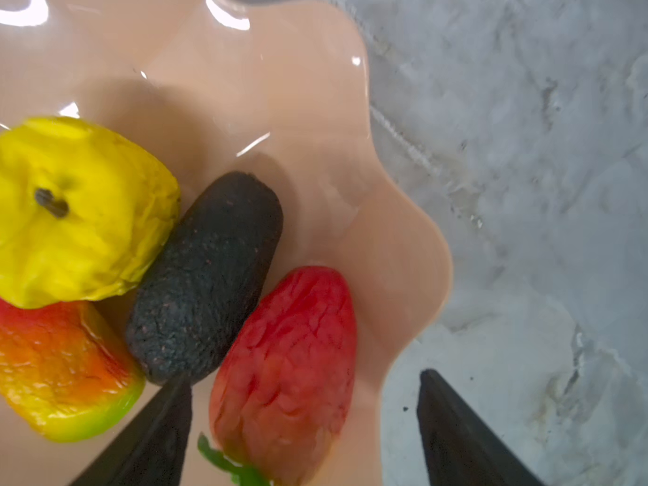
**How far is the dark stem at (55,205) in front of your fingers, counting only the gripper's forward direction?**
2.9 cm.

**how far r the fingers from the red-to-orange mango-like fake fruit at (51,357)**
9.8 cm.

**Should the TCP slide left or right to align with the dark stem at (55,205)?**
Left.

